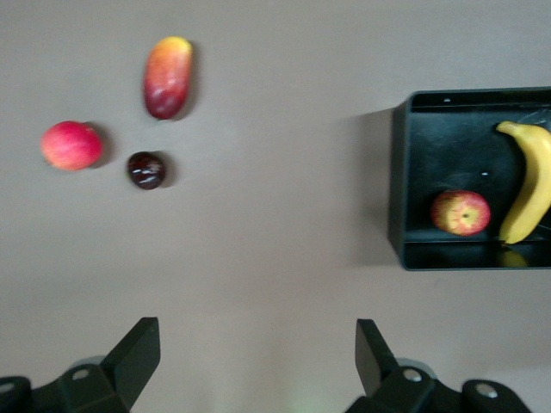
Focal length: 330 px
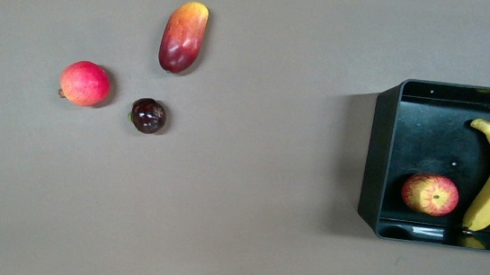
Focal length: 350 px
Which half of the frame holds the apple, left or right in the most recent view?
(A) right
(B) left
A
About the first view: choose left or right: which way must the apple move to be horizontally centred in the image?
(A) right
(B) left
B
